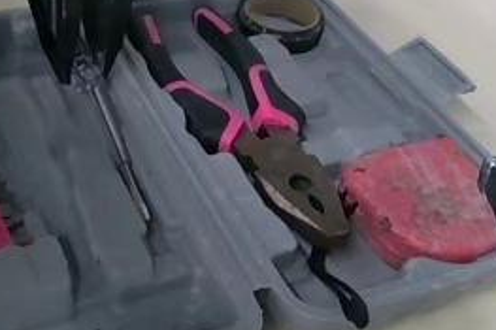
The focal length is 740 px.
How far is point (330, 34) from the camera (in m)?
0.373
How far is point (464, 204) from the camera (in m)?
0.273
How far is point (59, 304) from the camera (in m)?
0.235
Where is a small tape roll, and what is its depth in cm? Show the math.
Position in the image: (283, 16)
Edges: (242, 1), (321, 32)
Size in the image = √((321 − 242)² + (32 − 1)²) = 85 px
True size ≈ 4.3 cm
Depth = focal length × true size ÷ size in the image = 740 × 4.3 ÷ 85 = 37.4 cm
